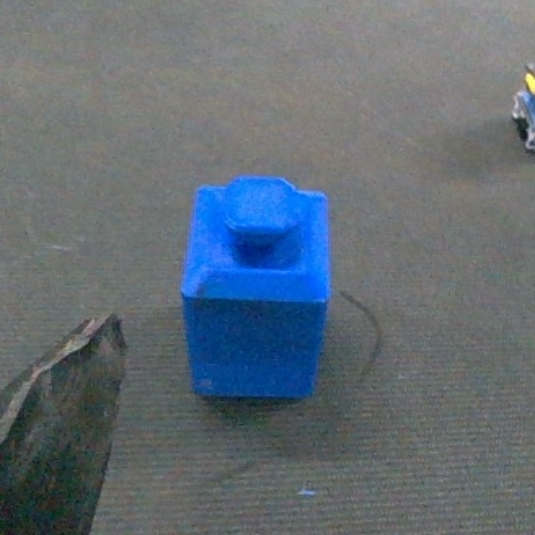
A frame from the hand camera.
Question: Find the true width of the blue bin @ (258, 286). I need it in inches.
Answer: 1.8 in

